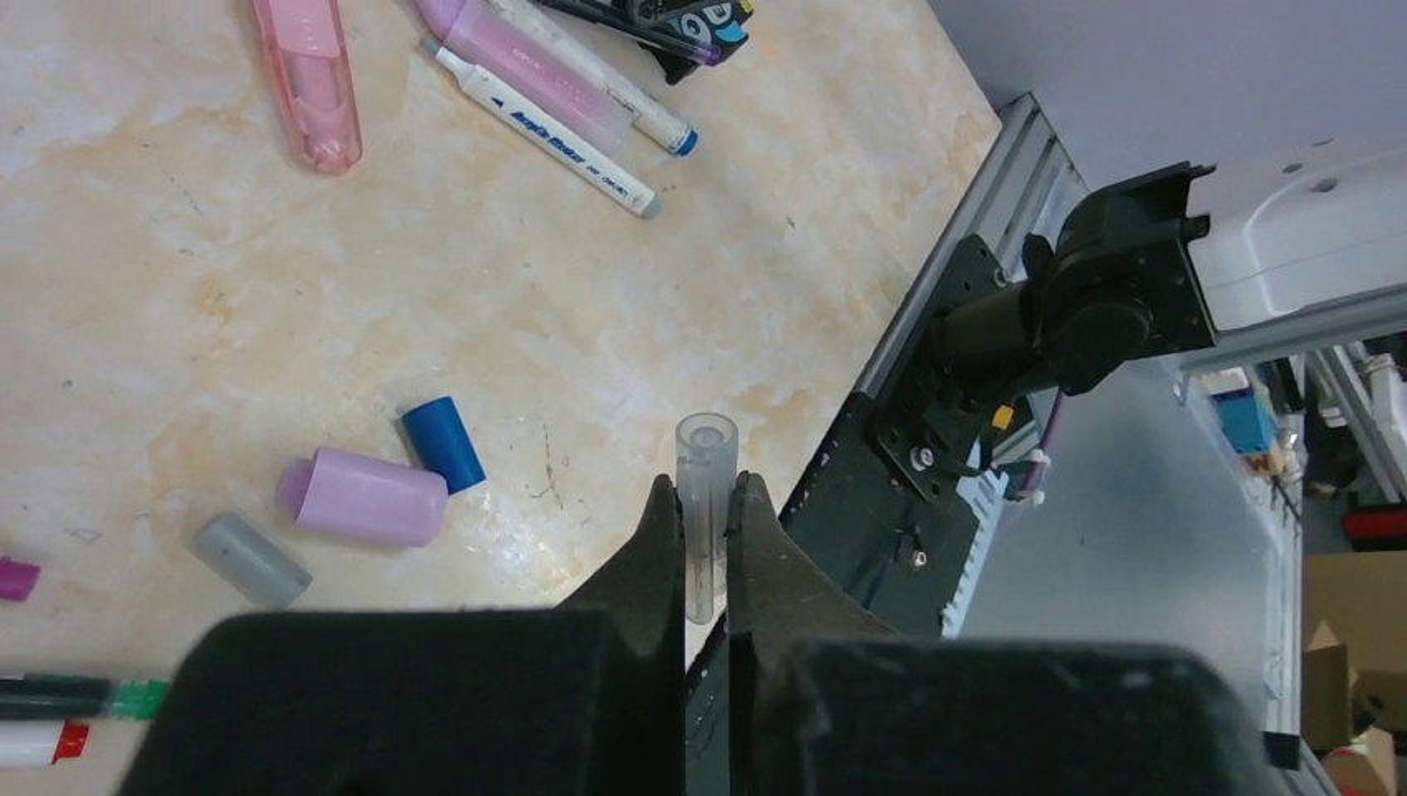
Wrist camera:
Guess the length of the grey cap located at (251, 559). A rough figure will do.
3 centimetres.
Which is further into the scene, the blue cap located at (443, 441) or the table located at (550, 317)?
The table.
What is the depth value of the pink cap located at (365, 495)? A rough figure will do.
21 centimetres.
The blue cap located at (443, 441) length? A rough figure will do.
3 centimetres.
Work out how far the grey cap located at (251, 559) is from the camera's viewpoint. A rough figure will do.
20 centimetres.
